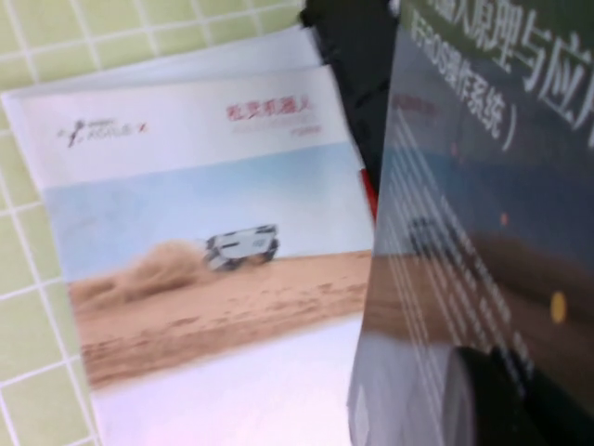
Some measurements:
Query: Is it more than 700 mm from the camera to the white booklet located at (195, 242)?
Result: no
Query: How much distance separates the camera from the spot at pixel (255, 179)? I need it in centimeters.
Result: 39.2 cm
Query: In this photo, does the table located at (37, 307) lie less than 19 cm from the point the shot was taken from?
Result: no
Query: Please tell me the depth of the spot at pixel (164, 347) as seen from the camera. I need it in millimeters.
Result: 360 mm
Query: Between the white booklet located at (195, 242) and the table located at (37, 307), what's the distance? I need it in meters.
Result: 0.103 m
